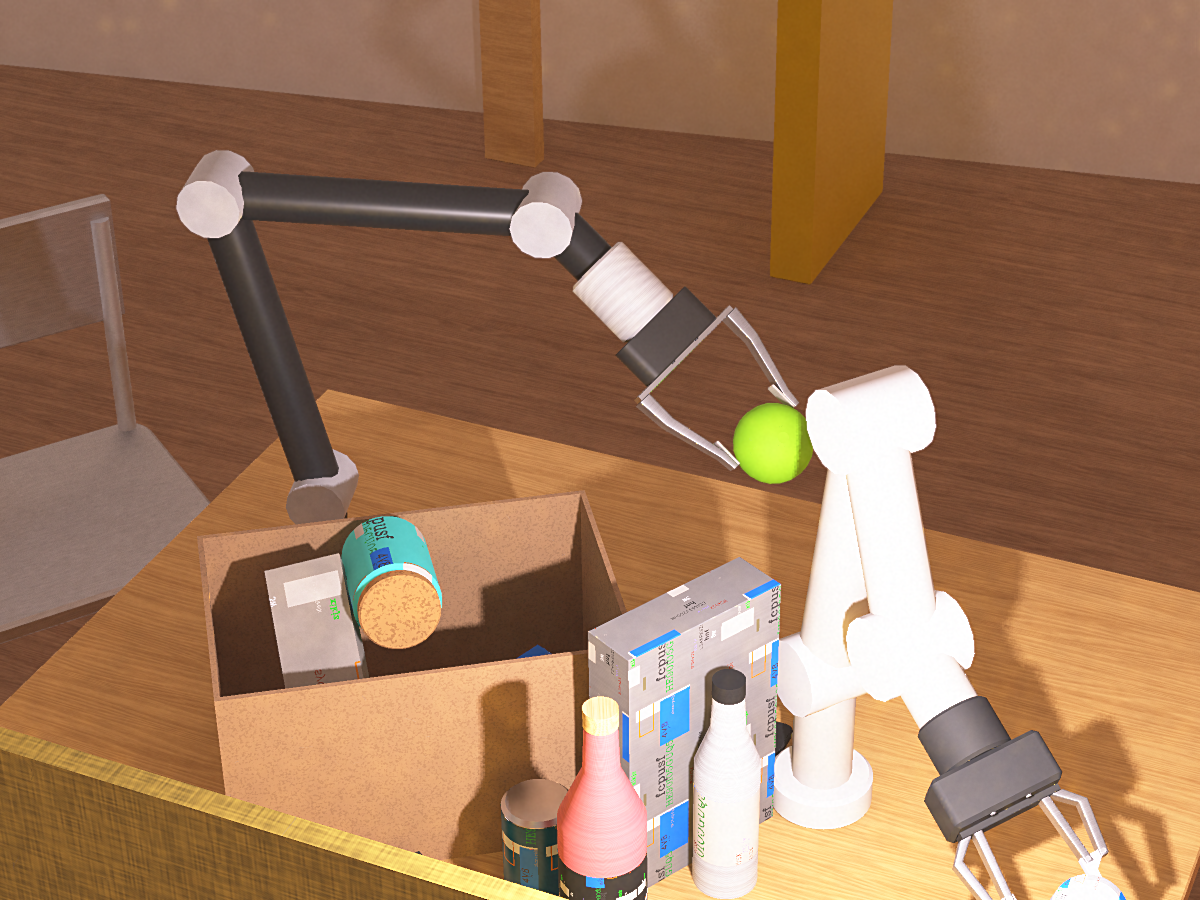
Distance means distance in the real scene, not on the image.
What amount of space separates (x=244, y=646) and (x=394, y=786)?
0.28m

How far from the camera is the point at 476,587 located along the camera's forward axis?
2460 millimetres

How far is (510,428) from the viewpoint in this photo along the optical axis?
465.3 centimetres

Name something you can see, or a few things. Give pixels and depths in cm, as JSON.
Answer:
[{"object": "bottle", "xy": [726, 795], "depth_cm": 218.8}]

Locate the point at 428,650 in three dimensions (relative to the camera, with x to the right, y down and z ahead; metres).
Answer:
(-0.173, 0.203, 2.490)

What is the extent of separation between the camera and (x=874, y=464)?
206.9cm

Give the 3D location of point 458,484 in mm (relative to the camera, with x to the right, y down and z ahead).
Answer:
(-163, 40, 2840)

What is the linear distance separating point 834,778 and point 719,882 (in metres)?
0.16

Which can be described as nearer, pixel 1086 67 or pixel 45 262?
pixel 45 262

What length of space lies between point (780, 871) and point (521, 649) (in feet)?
1.26

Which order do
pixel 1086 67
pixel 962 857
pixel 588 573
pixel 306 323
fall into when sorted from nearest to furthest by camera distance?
pixel 962 857 → pixel 588 573 → pixel 306 323 → pixel 1086 67

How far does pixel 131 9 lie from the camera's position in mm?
5932

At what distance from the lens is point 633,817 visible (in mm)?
2052

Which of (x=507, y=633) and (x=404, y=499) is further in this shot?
(x=404, y=499)

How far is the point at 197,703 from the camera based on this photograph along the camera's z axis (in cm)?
250.5

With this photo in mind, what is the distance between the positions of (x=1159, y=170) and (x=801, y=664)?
351.3 cm

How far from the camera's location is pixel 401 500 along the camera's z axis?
110.76 inches

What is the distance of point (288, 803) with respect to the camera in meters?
2.23
